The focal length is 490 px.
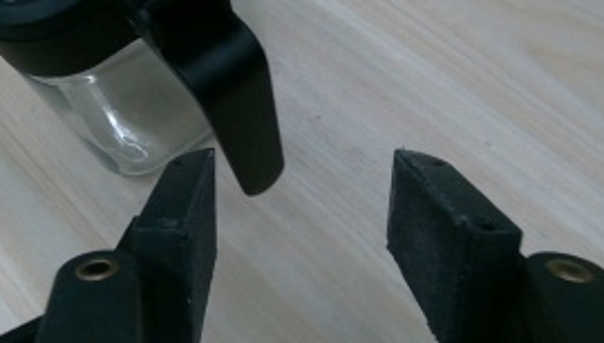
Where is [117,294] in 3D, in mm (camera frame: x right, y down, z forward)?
(-24, 16, 63)

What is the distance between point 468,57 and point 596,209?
6.9cm

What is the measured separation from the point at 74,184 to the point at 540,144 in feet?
0.545

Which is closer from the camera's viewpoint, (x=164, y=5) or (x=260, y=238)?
(x=164, y=5)

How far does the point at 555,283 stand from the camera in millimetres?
68

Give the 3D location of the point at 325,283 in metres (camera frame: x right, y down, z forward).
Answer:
(0.007, 0.036, 0.158)

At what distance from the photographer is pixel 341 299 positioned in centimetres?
15.6

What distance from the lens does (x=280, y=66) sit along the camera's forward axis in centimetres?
18.8

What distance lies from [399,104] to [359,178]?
1.32 inches

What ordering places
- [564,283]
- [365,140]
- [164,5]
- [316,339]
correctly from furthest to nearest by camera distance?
1. [365,140]
2. [316,339]
3. [164,5]
4. [564,283]

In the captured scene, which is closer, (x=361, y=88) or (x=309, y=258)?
(x=309, y=258)

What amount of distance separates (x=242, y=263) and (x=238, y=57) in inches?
3.19

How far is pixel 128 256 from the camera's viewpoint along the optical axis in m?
0.070

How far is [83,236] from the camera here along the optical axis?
16.1cm

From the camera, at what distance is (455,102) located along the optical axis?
184mm

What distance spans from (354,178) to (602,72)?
0.104 meters

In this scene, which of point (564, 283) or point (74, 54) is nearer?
point (564, 283)

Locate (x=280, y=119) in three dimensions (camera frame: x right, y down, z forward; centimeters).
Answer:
(-0.8, -1.9, 18.0)

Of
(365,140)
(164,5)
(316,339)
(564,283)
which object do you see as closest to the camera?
(564,283)

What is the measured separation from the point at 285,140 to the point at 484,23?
0.310 feet

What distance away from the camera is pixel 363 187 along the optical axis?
0.171m

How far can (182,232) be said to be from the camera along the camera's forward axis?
0.229 feet

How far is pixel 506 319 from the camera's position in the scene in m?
0.076
